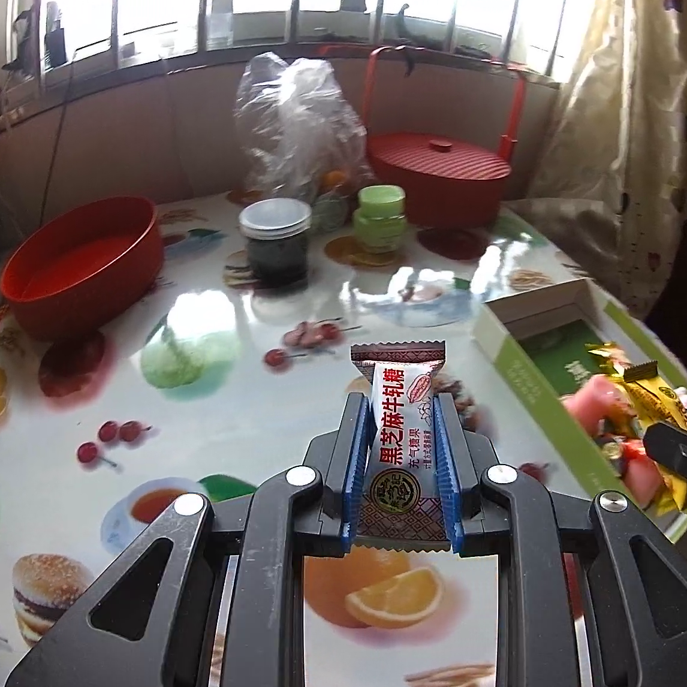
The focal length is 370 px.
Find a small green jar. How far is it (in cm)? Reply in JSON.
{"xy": [376, 221], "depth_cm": 38.7}
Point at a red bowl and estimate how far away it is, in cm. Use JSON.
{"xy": [90, 262], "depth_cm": 34.0}
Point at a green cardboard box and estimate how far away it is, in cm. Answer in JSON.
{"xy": [550, 324], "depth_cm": 34.3}
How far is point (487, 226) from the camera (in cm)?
49.7
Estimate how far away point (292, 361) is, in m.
0.281
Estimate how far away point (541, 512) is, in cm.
6.5
